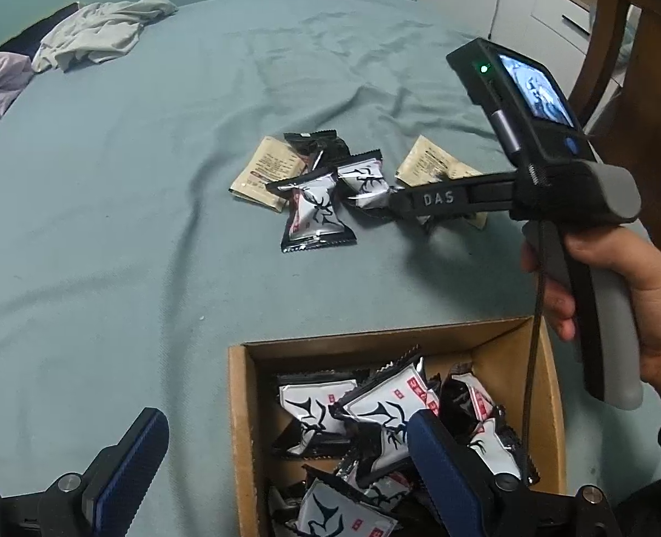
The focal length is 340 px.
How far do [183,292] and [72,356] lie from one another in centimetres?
10.3

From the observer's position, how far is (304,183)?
252 millimetres

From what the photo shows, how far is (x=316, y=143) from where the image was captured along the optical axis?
0.288 metres

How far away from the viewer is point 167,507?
0.155m

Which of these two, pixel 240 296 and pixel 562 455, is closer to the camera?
pixel 562 455

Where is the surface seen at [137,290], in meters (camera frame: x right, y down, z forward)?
(-0.143, 0.013, 0.222)

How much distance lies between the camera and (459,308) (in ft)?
0.820

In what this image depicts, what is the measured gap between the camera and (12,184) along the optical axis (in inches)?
10.69

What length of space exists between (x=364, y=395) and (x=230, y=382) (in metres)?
0.064

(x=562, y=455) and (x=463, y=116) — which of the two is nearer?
(x=562, y=455)

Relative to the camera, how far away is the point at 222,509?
0.162 meters

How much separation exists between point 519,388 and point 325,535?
0.472ft

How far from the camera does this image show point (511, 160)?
0.497 ft

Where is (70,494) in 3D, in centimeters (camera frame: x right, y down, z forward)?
(-6.0, 5.1, 4.8)

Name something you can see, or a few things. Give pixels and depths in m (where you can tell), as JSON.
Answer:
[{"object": "cardboard box", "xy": [246, 466], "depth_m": 0.117}, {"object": "wooden chair", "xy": [649, 82]}, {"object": "grey cloth", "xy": [101, 33]}]

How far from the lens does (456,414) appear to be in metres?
0.179

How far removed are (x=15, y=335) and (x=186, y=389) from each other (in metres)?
0.173

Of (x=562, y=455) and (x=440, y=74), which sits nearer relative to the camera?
(x=562, y=455)
